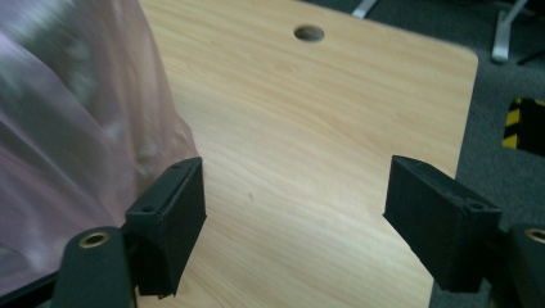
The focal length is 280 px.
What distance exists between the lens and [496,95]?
1.31 metres

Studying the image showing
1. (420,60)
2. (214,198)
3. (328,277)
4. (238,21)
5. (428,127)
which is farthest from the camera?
(238,21)

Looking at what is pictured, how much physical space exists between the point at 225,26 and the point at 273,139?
9.82 inches

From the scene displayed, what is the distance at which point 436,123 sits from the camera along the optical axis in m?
0.34

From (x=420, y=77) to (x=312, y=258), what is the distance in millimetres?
300

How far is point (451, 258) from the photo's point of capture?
7.0 centimetres

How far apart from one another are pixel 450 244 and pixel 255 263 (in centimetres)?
20.2

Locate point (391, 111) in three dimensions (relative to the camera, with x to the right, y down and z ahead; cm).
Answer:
(15.1, -5.4, 35.3)

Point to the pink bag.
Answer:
(71, 128)

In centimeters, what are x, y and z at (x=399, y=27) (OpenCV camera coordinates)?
(74.6, -74.3, 163.0)

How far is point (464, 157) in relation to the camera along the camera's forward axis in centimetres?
111.6

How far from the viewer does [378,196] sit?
0.28 metres

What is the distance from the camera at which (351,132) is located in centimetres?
33.1

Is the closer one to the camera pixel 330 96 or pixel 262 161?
pixel 262 161

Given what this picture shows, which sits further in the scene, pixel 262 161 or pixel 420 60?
pixel 420 60

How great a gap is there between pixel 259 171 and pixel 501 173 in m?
1.19

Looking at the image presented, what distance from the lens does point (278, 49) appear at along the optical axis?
1.397 ft

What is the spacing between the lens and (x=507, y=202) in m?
1.01
